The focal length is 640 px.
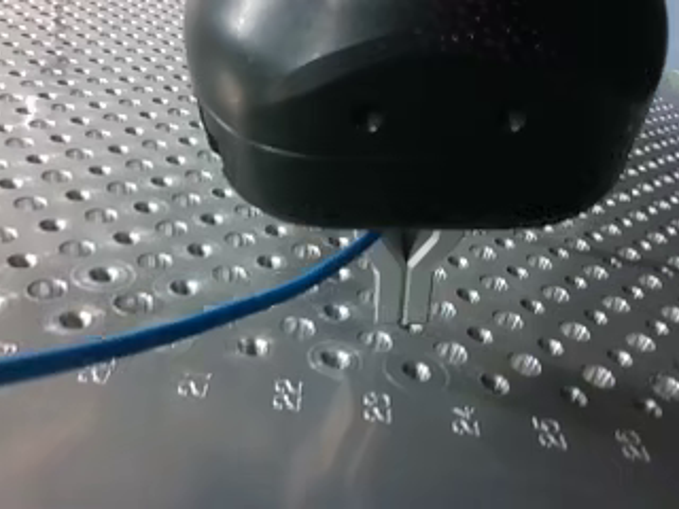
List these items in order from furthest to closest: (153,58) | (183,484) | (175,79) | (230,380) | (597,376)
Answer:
1. (153,58)
2. (175,79)
3. (597,376)
4. (230,380)
5. (183,484)

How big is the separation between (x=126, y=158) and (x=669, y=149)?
317 millimetres

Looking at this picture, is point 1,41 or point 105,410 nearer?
point 105,410

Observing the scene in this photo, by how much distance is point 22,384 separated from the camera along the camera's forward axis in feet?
0.42

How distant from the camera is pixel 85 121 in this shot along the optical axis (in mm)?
253

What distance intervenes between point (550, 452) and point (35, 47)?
29.9 centimetres

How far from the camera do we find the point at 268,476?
119 millimetres

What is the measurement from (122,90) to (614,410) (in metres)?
0.24

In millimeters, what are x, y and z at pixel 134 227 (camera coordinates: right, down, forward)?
(-59, -8, 188)

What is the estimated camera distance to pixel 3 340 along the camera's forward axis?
138mm

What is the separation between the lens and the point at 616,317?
19.6cm

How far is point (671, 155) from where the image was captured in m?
0.38

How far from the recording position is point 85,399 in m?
0.13

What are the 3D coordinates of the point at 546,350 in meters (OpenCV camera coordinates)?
(0.058, 0.027, 0.178)

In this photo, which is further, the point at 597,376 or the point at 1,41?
the point at 1,41

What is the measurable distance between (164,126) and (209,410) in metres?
0.16

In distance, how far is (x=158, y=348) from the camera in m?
0.14

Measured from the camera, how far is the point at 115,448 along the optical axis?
0.389 ft

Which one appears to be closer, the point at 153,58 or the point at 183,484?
the point at 183,484

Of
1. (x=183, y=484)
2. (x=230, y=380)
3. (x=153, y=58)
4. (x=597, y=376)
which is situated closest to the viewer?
(x=183, y=484)

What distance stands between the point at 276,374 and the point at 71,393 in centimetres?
4.2

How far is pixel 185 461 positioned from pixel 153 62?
10.29 inches

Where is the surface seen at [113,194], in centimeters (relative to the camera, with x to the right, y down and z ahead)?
(-7.0, -1.9, 20.4)
